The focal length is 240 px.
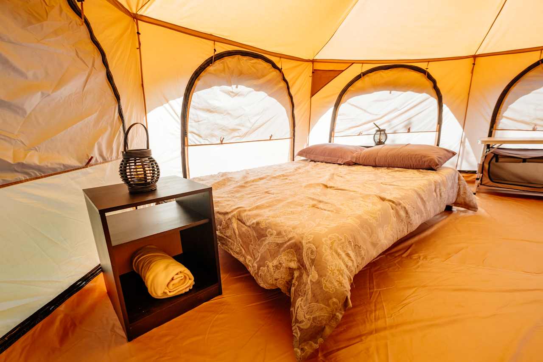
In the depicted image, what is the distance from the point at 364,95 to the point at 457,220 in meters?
2.06

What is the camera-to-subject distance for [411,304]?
49.4 inches

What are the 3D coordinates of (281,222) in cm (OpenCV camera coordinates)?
(5, 20, 116)

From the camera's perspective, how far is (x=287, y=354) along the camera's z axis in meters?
1.01

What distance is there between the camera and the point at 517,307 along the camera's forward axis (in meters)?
1.19

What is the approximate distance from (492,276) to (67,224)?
242cm

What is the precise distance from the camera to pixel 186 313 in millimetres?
1243

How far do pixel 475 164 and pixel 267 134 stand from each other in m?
2.86

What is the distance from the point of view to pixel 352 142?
3.68 meters

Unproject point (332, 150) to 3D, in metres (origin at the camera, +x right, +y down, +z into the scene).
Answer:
(0.70, -0.35, 2.78)

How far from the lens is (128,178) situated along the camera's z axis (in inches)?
43.6

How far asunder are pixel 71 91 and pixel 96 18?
54 cm

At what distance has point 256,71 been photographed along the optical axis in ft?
9.32

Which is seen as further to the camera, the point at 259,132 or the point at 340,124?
the point at 340,124

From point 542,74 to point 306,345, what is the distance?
3.91 metres

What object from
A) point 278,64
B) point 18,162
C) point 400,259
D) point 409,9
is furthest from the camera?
point 278,64

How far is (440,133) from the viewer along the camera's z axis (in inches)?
132

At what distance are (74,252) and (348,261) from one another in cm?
148

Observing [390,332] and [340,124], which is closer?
[390,332]

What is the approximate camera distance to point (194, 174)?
255cm

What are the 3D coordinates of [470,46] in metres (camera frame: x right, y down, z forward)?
(2.43, -1.64, 2.98)

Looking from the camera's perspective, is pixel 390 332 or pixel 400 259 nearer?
pixel 390 332

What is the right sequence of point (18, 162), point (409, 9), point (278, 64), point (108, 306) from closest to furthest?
1. point (18, 162)
2. point (108, 306)
3. point (409, 9)
4. point (278, 64)
